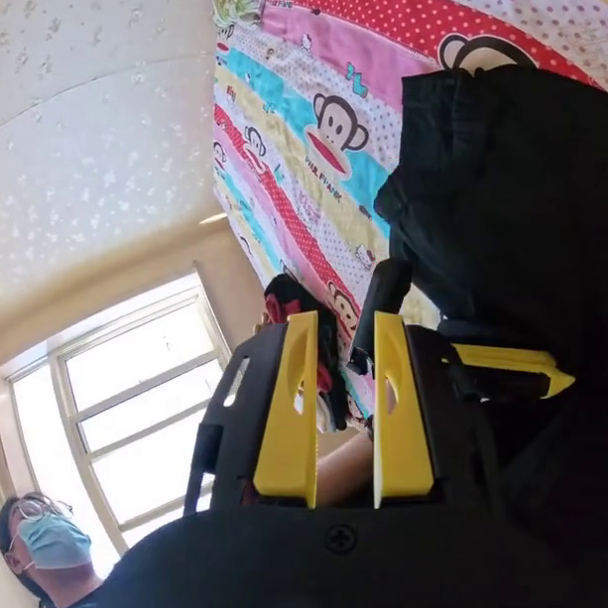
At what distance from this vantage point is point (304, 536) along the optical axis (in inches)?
1.68

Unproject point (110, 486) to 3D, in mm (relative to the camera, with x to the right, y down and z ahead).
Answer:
(-1484, 1282, 1502)

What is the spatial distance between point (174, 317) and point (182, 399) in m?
0.659

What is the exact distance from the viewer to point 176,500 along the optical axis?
60.76 inches

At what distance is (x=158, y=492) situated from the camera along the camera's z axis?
1552 mm

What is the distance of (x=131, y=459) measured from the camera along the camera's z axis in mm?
1623

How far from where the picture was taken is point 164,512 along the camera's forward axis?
1.486 metres

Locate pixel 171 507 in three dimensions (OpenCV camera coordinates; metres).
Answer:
(-0.986, 1.385, 1.513)

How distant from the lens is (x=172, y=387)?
190.2 centimetres

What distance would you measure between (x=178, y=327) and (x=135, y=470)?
1139 millimetres

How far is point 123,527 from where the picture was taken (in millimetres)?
1366

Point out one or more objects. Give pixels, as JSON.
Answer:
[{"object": "window", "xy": [122, 395]}, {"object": "masked person", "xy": [48, 534]}, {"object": "cartoon bedspread", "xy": [420, 8]}, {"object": "black pants", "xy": [558, 206]}]

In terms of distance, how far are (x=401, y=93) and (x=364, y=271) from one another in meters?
0.339

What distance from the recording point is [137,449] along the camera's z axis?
1.662m
